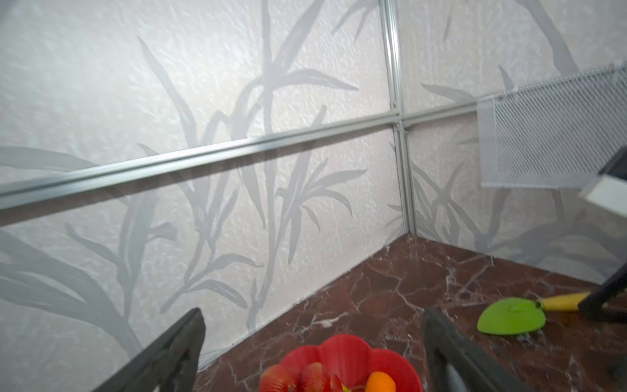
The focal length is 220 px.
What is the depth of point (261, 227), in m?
0.534
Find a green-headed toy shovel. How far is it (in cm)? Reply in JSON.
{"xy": [514, 316], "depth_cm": 37.9}
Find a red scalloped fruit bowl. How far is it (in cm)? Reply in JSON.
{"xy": [347, 357], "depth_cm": 36.6}
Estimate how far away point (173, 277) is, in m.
0.442
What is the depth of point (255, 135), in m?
0.507
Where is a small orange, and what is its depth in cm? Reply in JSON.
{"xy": [375, 379], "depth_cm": 30.6}
